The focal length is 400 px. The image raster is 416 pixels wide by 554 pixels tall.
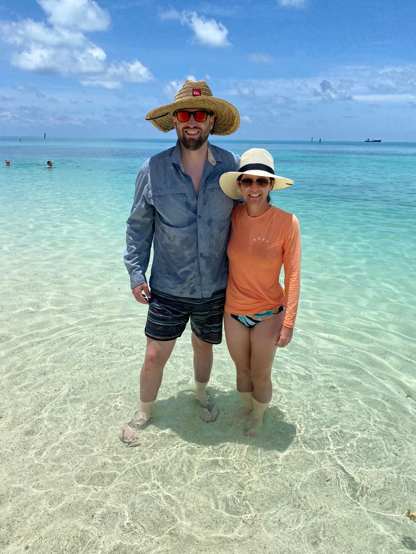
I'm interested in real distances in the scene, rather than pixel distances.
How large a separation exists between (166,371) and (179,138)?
2418 mm

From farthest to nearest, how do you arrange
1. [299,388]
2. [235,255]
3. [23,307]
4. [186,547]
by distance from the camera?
1. [23,307]
2. [299,388]
3. [235,255]
4. [186,547]

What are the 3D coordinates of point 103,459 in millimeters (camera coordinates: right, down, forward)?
(-784, 1374, 3002)

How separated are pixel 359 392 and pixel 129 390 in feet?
7.41

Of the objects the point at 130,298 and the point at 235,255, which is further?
the point at 130,298

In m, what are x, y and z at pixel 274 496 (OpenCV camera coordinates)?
(0.46, 1.52, 2.77)

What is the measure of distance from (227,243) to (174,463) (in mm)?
1724

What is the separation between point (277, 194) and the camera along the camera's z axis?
730 inches

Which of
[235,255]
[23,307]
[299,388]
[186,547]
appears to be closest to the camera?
[186,547]

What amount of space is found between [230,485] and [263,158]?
2366 mm

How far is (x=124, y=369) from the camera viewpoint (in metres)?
4.19

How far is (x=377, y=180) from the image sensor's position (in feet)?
82.2

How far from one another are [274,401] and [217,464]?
0.97m

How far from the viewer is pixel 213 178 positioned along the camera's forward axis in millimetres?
2975

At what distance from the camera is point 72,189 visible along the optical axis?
17.8 m

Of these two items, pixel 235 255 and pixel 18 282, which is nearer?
pixel 235 255

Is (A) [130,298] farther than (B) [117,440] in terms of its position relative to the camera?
Yes

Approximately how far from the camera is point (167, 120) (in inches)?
130

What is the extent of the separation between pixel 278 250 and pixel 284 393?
1.71 meters

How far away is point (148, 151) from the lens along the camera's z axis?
6391 centimetres

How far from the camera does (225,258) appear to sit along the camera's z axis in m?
3.16

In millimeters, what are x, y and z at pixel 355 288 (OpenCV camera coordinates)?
(2416, 189, 6531)

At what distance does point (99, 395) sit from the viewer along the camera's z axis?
12.3 feet
